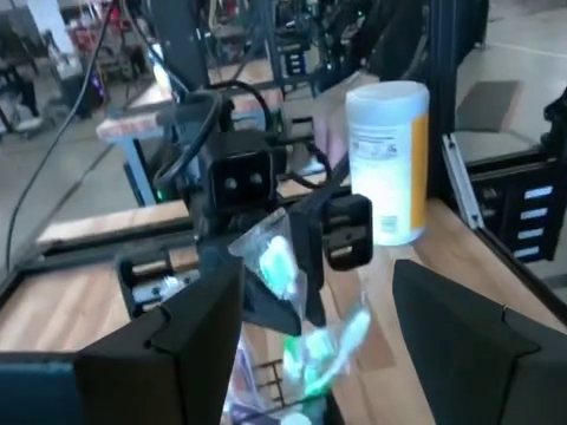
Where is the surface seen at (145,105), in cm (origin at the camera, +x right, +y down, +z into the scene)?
(-61.4, -47.8, 171.1)

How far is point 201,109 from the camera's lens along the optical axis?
304 millimetres

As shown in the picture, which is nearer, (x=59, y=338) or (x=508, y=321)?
(x=508, y=321)

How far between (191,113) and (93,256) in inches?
18.27

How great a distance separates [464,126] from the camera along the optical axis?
2964 mm

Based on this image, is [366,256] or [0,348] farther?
[0,348]

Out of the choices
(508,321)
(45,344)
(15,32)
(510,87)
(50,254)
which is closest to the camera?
(508,321)

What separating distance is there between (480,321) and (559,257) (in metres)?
1.986

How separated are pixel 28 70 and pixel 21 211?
2527mm

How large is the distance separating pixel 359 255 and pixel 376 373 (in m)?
0.157

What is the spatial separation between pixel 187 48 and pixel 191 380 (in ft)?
1.225

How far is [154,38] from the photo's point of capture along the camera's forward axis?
371mm

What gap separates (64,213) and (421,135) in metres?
3.075

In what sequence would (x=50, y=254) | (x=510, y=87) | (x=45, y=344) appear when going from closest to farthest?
(x=45, y=344)
(x=50, y=254)
(x=510, y=87)

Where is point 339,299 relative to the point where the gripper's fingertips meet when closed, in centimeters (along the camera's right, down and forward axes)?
(6.1, 9.1, 38.0)

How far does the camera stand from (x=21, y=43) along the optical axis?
449.3 centimetres

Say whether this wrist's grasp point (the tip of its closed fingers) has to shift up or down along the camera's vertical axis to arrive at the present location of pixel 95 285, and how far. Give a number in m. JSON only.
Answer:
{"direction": "down", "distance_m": 0.096}

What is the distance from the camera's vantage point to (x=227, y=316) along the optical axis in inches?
3.28

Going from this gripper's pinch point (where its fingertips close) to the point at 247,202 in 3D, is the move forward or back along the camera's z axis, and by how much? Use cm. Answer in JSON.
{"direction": "forward", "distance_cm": 16.7}

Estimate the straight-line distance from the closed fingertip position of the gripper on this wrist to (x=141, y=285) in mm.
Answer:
173

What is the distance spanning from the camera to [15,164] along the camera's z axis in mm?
4209

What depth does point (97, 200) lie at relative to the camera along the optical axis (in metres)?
3.024

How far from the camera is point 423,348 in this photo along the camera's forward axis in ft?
0.288

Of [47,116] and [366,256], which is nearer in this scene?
[366,256]

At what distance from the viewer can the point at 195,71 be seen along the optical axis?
1.251 ft

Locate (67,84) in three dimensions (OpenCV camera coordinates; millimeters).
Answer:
(-2727, -1622, 4832)

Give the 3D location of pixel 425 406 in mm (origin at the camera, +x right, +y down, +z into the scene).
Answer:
(132, 180, 349)
